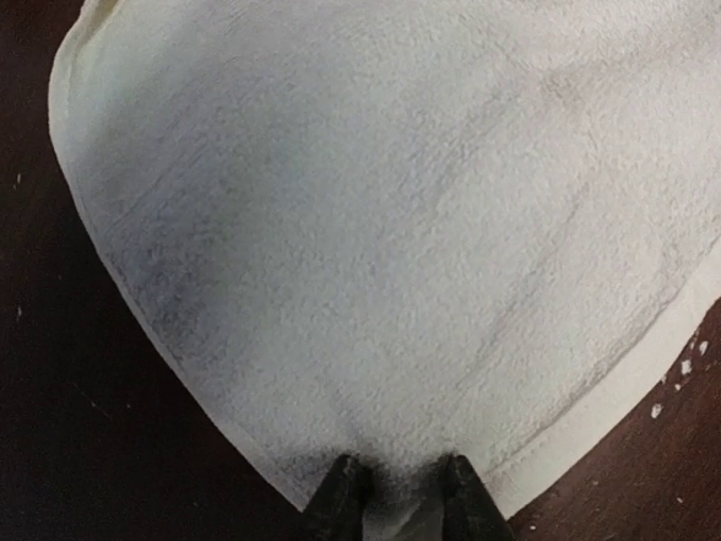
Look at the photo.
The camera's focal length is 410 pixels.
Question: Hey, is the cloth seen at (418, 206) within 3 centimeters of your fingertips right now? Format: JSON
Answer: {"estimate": false}

